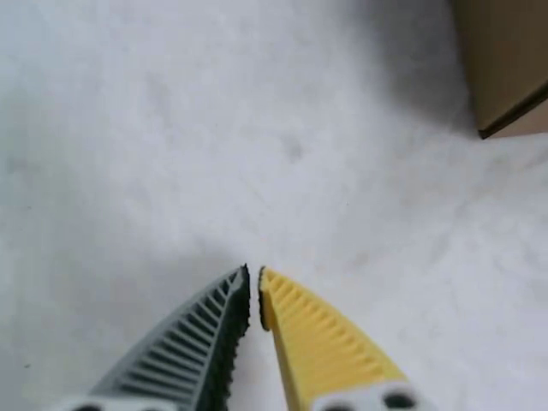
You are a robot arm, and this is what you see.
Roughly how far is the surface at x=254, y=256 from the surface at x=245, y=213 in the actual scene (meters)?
0.020 meters

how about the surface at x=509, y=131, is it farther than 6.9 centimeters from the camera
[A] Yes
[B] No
[A] Yes

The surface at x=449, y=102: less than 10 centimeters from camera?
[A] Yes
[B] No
[B] No

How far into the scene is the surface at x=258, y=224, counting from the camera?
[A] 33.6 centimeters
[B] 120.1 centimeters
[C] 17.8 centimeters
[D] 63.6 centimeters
[C] 17.8 centimeters

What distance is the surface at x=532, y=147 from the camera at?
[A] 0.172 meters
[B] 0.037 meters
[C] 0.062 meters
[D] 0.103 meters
[A] 0.172 meters

